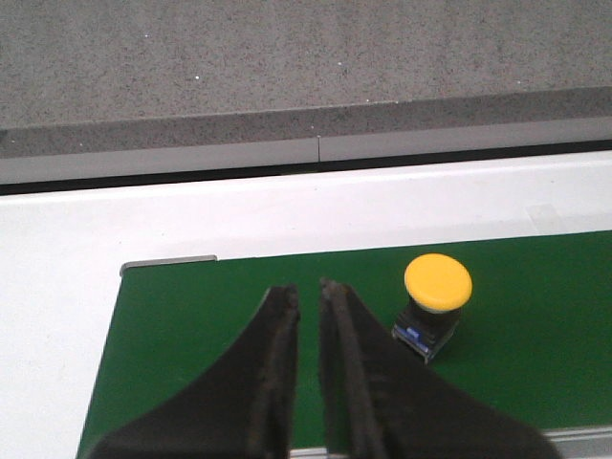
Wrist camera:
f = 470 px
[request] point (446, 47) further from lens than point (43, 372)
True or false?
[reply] True.
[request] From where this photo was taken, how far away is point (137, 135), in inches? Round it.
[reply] 19
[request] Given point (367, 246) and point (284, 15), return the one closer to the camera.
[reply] point (367, 246)
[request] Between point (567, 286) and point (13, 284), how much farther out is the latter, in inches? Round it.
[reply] 4
